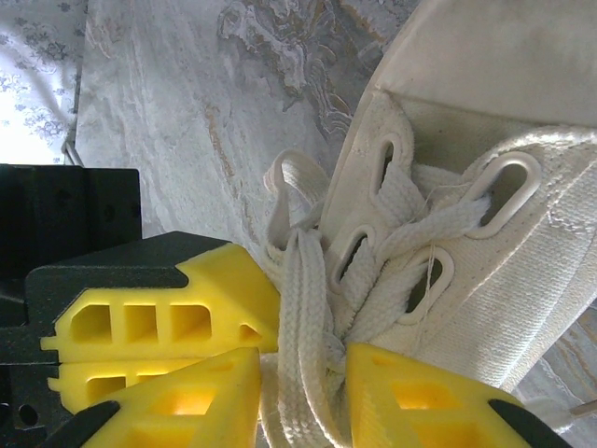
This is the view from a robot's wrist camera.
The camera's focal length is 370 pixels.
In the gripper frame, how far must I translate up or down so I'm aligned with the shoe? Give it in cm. up by 2.3 cm
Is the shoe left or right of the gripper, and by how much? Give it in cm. right by 3.9 cm
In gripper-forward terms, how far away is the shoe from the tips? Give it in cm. 1.6 cm
